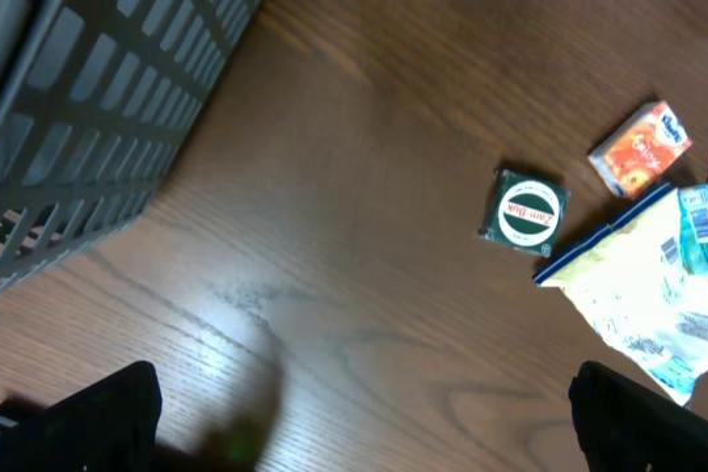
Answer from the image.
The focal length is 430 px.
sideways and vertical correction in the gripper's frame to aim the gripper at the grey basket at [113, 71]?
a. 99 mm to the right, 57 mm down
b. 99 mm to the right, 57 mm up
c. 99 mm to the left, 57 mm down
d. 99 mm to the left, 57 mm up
d

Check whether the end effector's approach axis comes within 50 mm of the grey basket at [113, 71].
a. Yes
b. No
b

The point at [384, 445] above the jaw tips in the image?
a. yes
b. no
b

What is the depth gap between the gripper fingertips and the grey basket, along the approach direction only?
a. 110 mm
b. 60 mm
a

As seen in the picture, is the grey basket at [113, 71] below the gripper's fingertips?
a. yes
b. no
b

